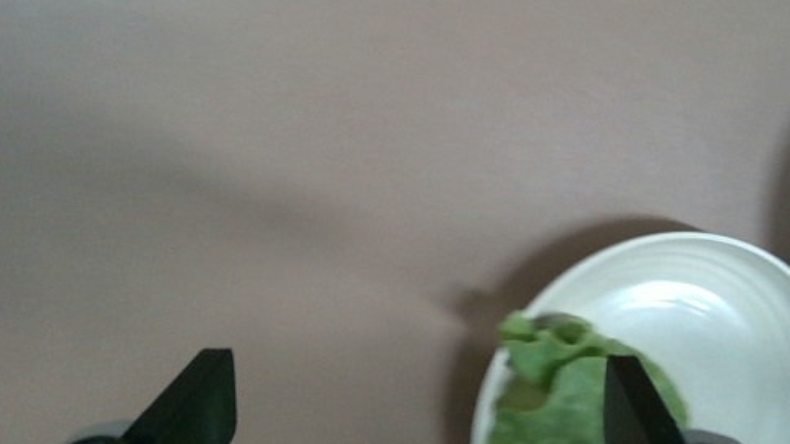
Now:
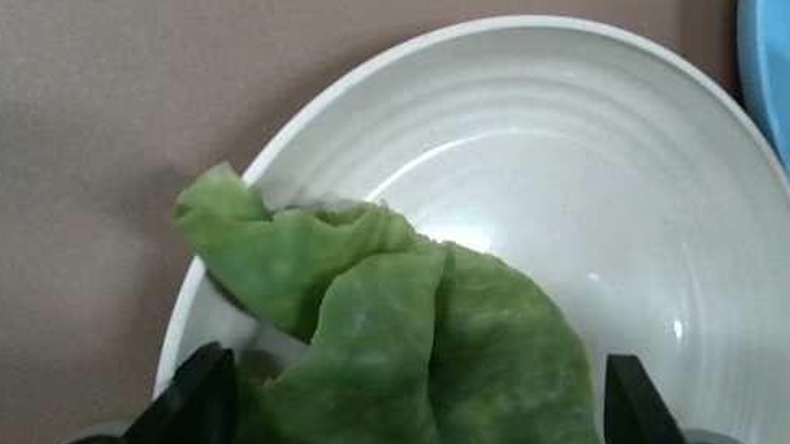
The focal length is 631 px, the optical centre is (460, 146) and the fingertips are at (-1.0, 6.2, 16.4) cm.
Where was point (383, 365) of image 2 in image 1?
[581, 408]
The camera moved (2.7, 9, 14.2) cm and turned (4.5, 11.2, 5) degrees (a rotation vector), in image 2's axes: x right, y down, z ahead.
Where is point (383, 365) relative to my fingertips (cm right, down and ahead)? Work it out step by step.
Match in image 1: (581, 408)
Lens distortion: small
With the camera's turn undone = (581, 408) rotated by (-4.5, -11.2, -5) degrees = (483, 455)
Parallax in x = 483 - 383 = 100 px
Pixels from centre = 483 - 460 = 23 px
Depth = (focal length × move right - pixels from centre × move ahead) / parallax = (631 × 2.7 - 23 × 14.2) / 100 = (1703.7 - 326.6) / 100 = 1377.1 / 100 = 13.8 cm
Right of the camera = (x - centre x) × depth / focal length = (383 - 460) × 13.8 / 631 = -1.7 cm
Down from the camera = (y - centre y) × depth / focal length = (365 - 146) × 13.8 / 631 = 4.8 cm
Offset = (right, down, depth) - fingertips = (-1.7, 4.8, 13.8) - (-1.0, 6.2, 16.4) = (-0.7, -1.4, -2.6) cm
Between the fingers? maybe
